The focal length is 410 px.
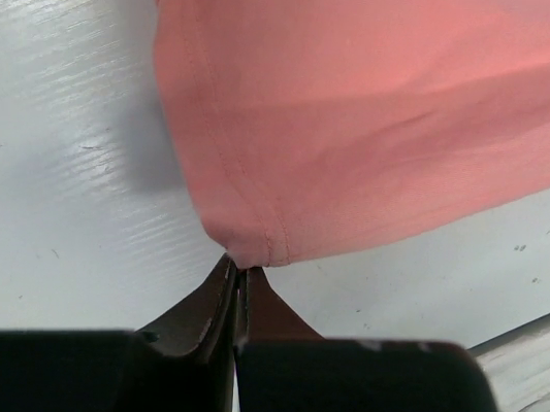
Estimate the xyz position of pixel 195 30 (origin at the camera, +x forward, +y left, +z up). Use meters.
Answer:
(0.153, 0.030, 0.067)

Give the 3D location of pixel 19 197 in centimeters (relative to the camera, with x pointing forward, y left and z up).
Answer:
(16.7, 11.0, 0.4)

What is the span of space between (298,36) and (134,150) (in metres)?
0.083

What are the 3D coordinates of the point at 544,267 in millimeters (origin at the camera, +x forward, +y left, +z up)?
(292, -191, -44)

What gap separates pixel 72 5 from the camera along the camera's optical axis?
5.54 inches

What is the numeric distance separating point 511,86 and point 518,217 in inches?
3.81

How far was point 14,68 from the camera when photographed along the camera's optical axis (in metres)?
0.145

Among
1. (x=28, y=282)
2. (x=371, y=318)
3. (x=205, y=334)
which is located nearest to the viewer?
(x=205, y=334)

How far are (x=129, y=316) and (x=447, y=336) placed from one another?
22.6 cm

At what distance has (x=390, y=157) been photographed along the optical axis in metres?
0.199

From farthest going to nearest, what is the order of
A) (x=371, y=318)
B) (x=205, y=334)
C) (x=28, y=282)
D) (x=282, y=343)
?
(x=371, y=318), (x=28, y=282), (x=205, y=334), (x=282, y=343)

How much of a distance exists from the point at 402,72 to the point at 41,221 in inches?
6.86

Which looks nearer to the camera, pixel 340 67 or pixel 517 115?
pixel 340 67

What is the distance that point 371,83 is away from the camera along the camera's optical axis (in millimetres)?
181

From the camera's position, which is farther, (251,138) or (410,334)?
(410,334)

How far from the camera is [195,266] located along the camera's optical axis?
8.21 inches

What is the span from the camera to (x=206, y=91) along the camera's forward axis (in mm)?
166

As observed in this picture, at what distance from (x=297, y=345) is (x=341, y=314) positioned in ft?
0.770

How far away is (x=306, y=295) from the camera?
0.788ft

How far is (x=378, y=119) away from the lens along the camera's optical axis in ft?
0.623

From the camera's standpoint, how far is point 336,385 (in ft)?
0.101

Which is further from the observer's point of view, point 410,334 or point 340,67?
point 410,334

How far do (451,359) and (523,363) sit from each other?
0.374 meters
